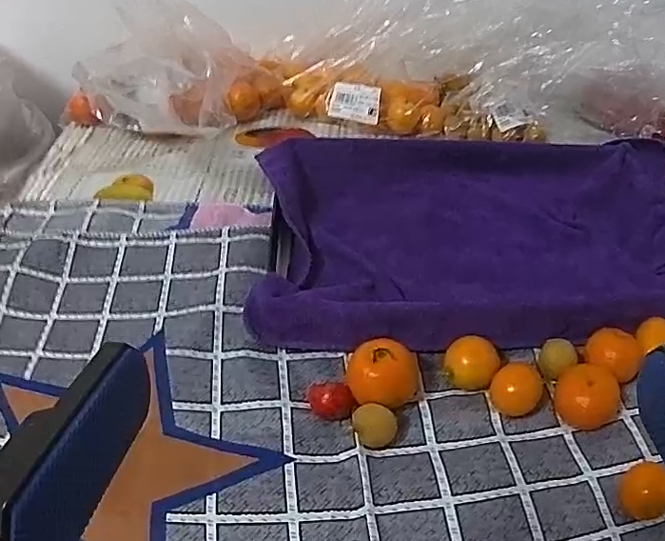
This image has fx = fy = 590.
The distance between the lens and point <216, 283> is 16.4 in.
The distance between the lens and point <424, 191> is 19.9 in.
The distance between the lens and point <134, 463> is 12.1 in.
